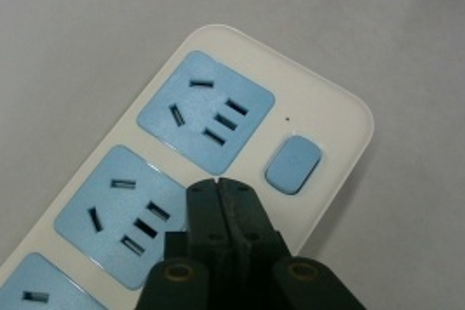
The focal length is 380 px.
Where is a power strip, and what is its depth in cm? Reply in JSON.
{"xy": [235, 117], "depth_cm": 12.2}
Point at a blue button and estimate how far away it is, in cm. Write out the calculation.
Pixel: (298, 157)
Opposite edges: (277, 187), (309, 141)
Size in pixels = √((309 - 277)² + (187 - 141)²) = 56 px
True size ≈ 1.8 cm
Depth = focal length × true size / size in pixels = 380 × 1.8 / 56 = 12.2 cm
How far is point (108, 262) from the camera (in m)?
0.113
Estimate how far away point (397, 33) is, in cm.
15.9
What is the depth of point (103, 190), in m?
0.119
